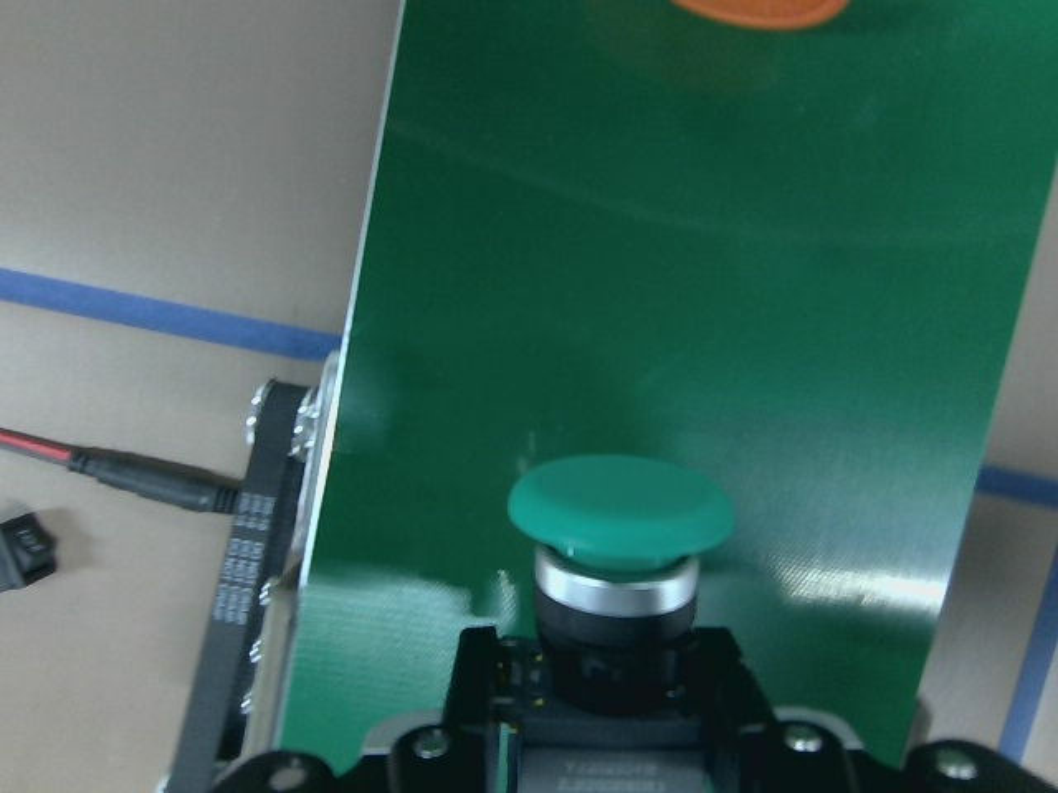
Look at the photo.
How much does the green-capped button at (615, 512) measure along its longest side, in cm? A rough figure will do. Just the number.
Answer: 5
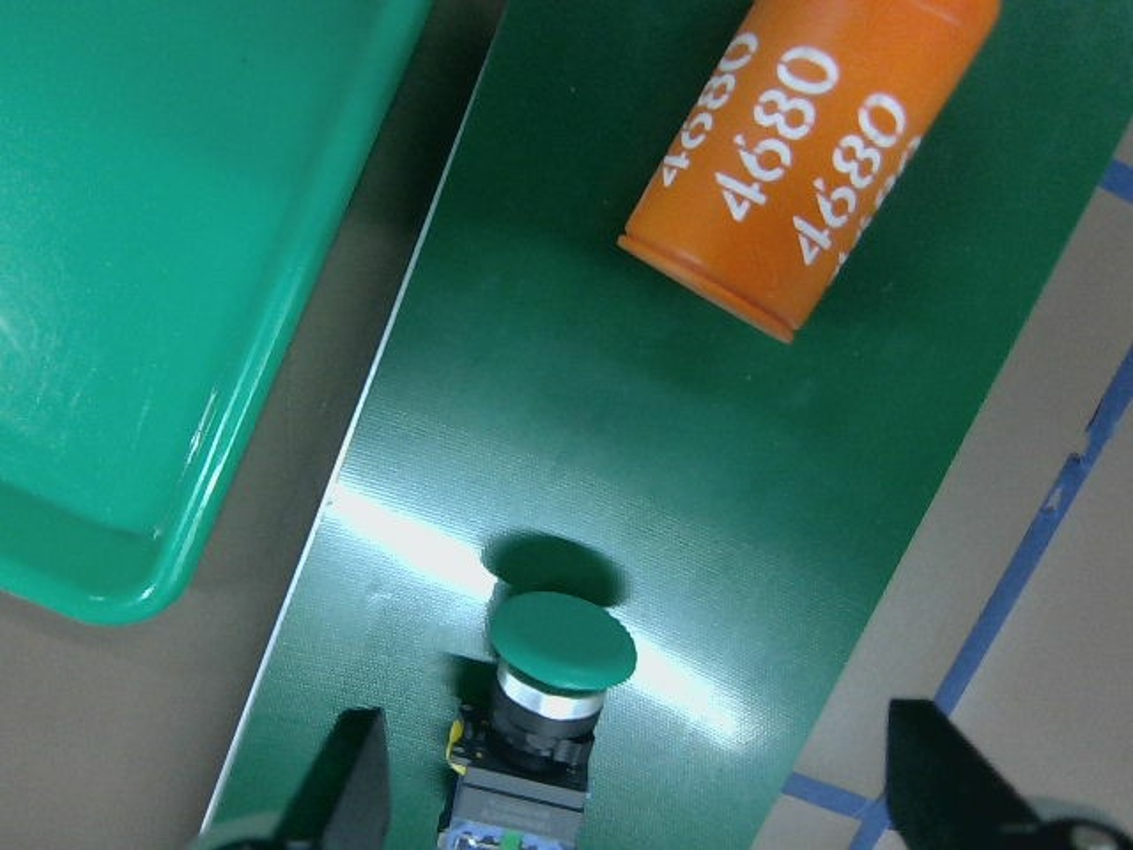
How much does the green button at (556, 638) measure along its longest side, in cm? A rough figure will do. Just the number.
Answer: 4
